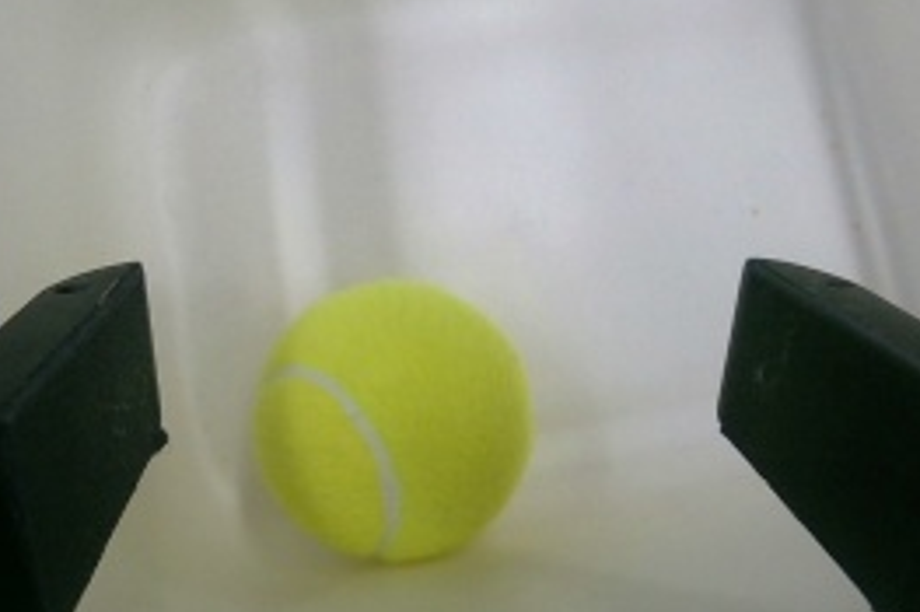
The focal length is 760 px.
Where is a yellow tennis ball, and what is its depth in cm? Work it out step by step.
Location: (393, 421)
Opposite edges: (393, 281), (393, 561)
Size in pixels = 561 - 281 = 280 px
Actual size ≈ 7.1 cm
Distance = focal length * actual size / size in pixels = 760 * 7.1 / 280 = 19.3 cm
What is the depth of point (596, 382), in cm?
22.9
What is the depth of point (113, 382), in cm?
8.9
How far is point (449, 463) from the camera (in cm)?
18.9
